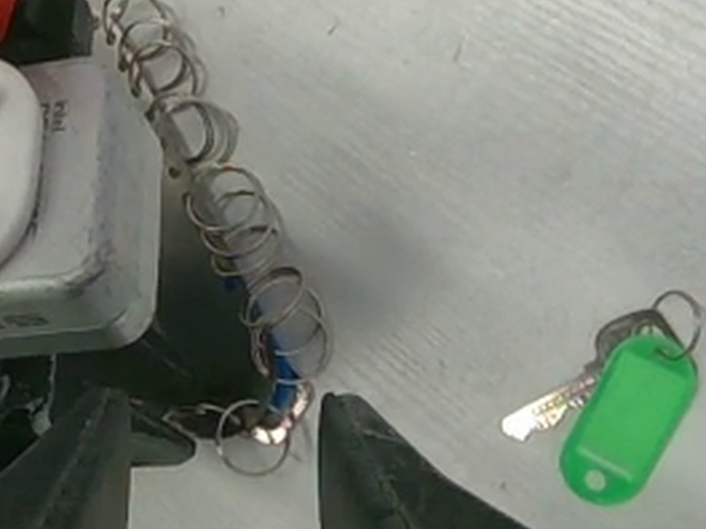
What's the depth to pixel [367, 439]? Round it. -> Relative to the camera, pixel [367, 439] sits at a depth of 5 inches.
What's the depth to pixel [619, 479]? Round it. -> Relative to the camera, pixel [619, 479] sits at a depth of 11 inches.
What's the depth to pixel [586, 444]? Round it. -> Relative to the camera, pixel [586, 444] sits at a depth of 11 inches.
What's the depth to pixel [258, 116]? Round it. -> Relative to the camera, pixel [258, 116] sits at a depth of 13 inches.
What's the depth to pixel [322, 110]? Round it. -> Relative to the camera, pixel [322, 110] sits at a depth of 12 inches.
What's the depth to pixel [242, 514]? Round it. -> Relative to the camera, pixel [242, 514] sits at a depth of 13 inches.
